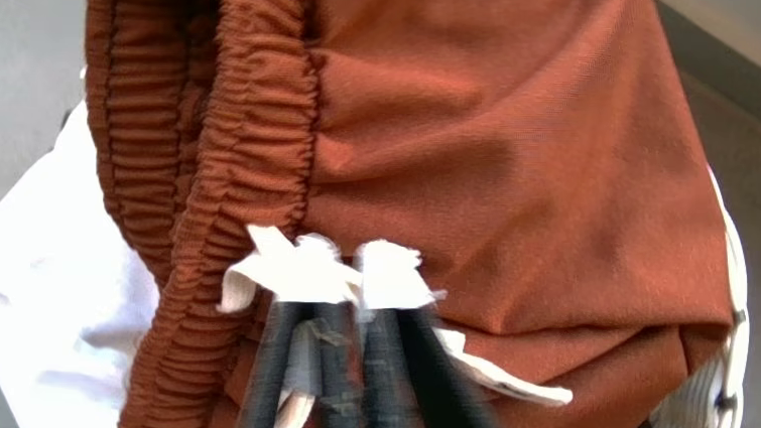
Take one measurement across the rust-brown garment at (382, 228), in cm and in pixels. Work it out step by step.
Real size ≈ 21.3 cm
Edge pixels: (125, 237), (719, 217)
Apparent size = sqrt((719 - 125)^2 + (237 - 217)^2) = 594 px
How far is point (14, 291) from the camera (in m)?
0.351
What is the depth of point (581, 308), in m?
0.223
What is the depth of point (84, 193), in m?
0.303
